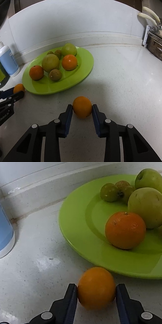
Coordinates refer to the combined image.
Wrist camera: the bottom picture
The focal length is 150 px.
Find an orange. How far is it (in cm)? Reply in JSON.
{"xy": [96, 288], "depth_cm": 10.8}
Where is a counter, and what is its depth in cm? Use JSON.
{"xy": [25, 270], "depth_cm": 15.9}
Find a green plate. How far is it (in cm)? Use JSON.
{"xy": [74, 240], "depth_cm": 15.5}
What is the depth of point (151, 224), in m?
0.16
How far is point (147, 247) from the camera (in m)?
0.16
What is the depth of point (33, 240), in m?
0.19
